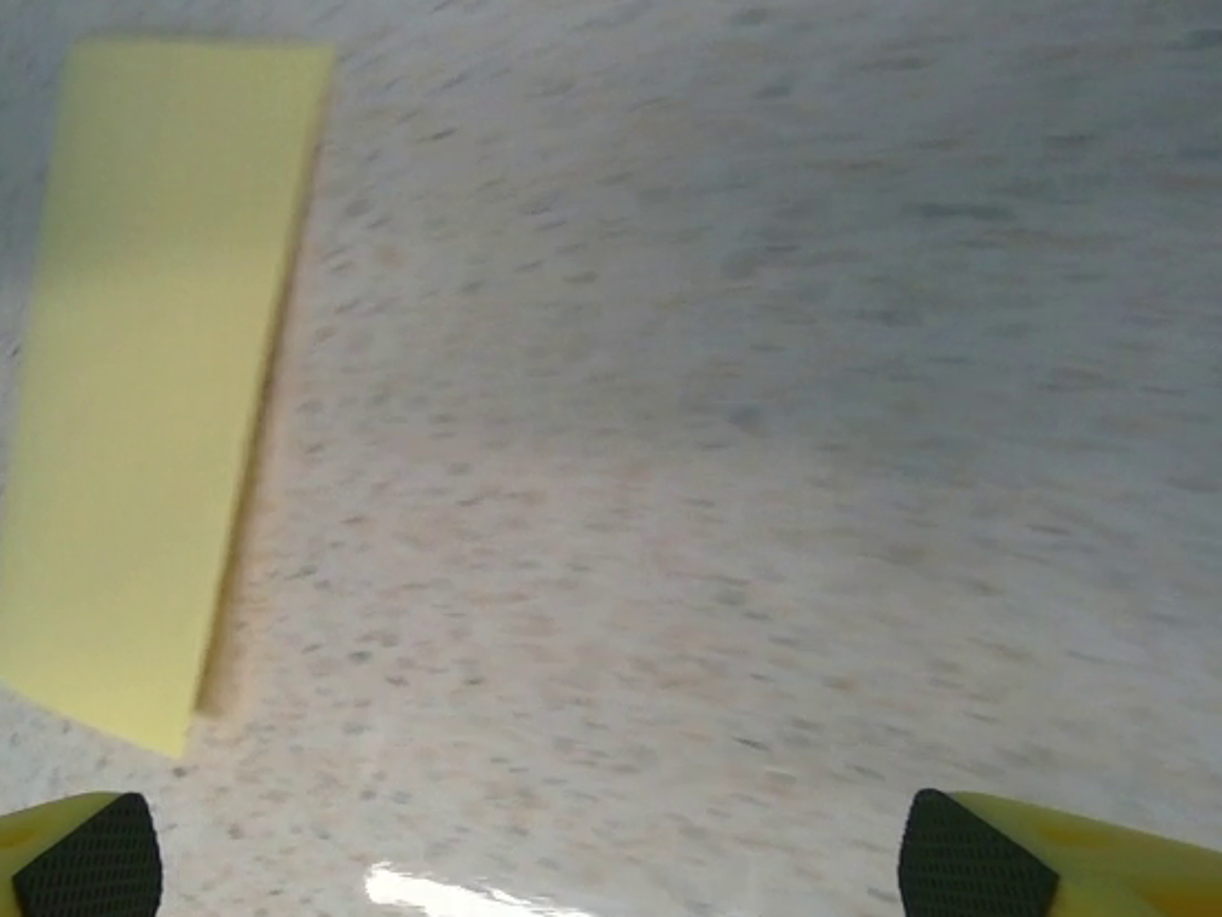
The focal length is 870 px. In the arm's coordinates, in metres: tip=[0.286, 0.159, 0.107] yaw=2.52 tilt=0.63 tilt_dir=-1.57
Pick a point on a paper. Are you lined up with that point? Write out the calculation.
Paper: at (160, 375)
Going straight down, the gripper lands at: (711, 692)
Error right in the picture ≈ -0.153 m
Error up in the picture ≈ 0.082 m
Picture right, in the arm's axes = (cos(yaw), sin(yaw)) = (cos(2.52), sin(2.52)) = (-0.813, 0.582)
Picture up, in the arm's axes = (-sin(yaw), cos(yaw)) = (-0.582, -0.813)
Move = error right × picture right + error up × picture up = -0.153 × (-0.813, 0.582) + 0.082 × (-0.582, -0.813) = (0.077, -0.156) m
Goal = tip + move = (0.286, 0.159) + (0.077, -0.156) = (0.363, 0.003) m
Length of the move = √(0.077² + (-0.156)²) = 0.174 m
Lined up (within 0.02 m)? 0.174 ≥ 0.02, so no
